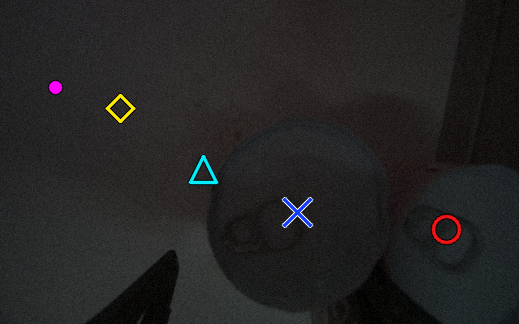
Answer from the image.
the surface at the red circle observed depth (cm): 7.6
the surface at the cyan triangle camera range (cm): 13.3
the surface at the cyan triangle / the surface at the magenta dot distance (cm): 11.6
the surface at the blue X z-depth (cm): 7.3
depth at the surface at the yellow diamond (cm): 12.9
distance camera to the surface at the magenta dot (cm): 12.7
